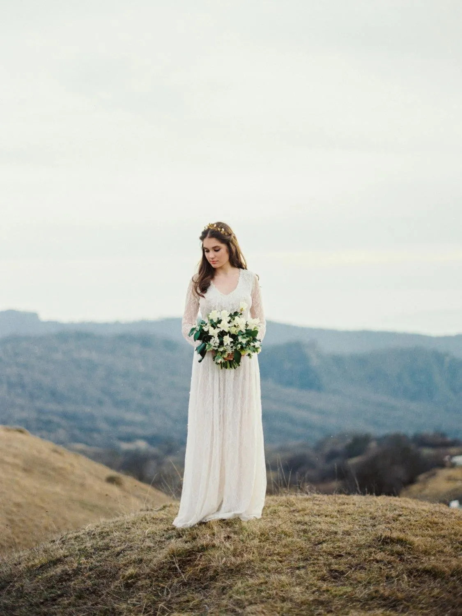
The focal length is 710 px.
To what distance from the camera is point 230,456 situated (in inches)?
332

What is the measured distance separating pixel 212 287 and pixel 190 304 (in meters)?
0.37

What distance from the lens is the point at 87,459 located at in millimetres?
16266

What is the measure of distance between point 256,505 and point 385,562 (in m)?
1.92

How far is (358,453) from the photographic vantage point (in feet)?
84.0

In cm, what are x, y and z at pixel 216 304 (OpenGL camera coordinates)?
(-17, 4, -842)

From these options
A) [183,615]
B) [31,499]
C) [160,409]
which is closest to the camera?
[183,615]

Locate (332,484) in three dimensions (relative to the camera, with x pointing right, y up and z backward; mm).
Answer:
(2240, -3911, -15781)

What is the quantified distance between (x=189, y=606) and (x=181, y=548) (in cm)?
116

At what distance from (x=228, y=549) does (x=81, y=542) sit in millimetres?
2682

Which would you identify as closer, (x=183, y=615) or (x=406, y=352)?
(x=183, y=615)

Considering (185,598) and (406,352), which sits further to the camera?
(406,352)

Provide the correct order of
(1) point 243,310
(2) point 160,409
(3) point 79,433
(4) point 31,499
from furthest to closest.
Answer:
(2) point 160,409
(3) point 79,433
(4) point 31,499
(1) point 243,310

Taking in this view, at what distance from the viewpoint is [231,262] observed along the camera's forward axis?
340 inches

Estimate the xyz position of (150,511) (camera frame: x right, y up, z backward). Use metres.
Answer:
(-1.23, -3.12, -10.90)

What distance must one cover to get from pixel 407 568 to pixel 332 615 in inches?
49.5

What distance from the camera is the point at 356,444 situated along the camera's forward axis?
86.9ft

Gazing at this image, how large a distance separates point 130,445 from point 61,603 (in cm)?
2823

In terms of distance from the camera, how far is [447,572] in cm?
691

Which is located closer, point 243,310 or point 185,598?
point 185,598

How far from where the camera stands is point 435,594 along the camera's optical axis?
6488 mm

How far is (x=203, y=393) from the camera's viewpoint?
27.9ft

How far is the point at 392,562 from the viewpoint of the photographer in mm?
7281
